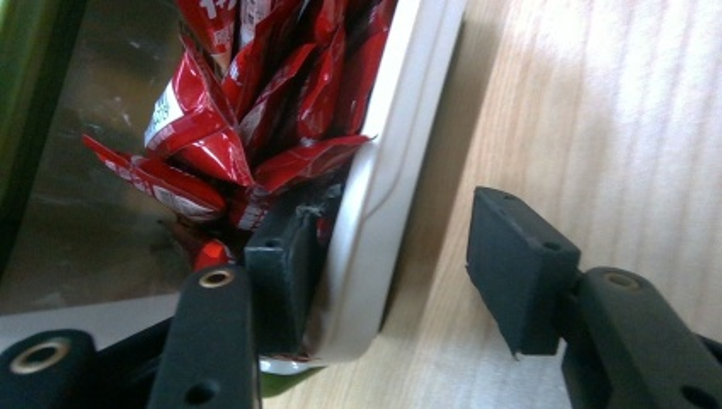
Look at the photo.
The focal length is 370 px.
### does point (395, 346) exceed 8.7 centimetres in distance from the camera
yes

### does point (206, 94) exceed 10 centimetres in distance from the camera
no

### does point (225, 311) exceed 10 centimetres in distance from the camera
no

